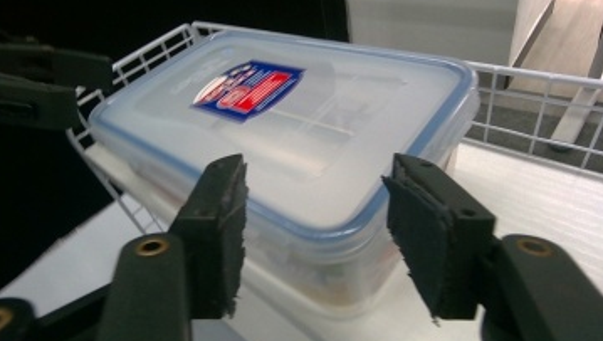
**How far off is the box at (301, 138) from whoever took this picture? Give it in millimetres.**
154 millimetres.

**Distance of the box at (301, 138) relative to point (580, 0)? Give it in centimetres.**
246.1 centimetres.

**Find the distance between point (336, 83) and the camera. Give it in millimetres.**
180 millimetres.

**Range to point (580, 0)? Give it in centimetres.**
193.7 centimetres.

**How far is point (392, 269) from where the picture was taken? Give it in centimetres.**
17.1 centimetres.

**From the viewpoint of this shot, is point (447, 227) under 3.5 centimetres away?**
No.

